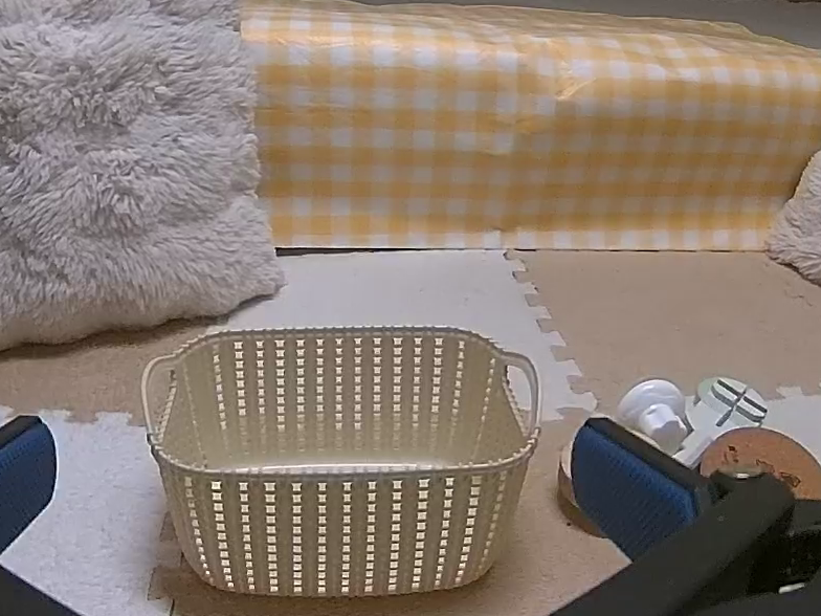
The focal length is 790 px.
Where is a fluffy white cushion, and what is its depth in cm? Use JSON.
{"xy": [44, 75], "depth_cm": 57.4}
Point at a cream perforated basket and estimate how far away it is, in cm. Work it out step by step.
Pixel: (353, 491)
Edges: (157, 462), (527, 462)
Apparent size = 527 - 157 = 370 px
Actual size: about 17.5 cm
Depth = focal length * actual size / apparent size = 790 * 17.5 / 370 = 37.4 cm
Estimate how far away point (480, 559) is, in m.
0.383
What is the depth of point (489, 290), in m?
0.736
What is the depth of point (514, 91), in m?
0.733
